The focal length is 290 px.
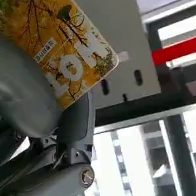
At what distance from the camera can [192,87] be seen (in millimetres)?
876

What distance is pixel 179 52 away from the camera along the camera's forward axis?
3.249 feet

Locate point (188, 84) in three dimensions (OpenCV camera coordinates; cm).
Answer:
(26.8, -3.9, 90.2)

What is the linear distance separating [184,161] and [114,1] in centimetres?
275.7

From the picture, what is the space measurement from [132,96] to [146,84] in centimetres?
5.2

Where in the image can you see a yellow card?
(47, 15)

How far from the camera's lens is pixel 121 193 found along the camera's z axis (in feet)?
11.88

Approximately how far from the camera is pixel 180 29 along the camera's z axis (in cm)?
343.5

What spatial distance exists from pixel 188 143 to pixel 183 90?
261.3cm

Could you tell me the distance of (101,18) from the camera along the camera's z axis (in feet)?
3.02

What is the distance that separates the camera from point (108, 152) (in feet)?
12.15

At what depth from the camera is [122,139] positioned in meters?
3.64

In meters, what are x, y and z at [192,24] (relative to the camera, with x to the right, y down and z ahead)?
(1.036, -0.819, 3.395)

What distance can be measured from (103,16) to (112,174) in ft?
9.90

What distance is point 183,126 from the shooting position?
334.5 cm
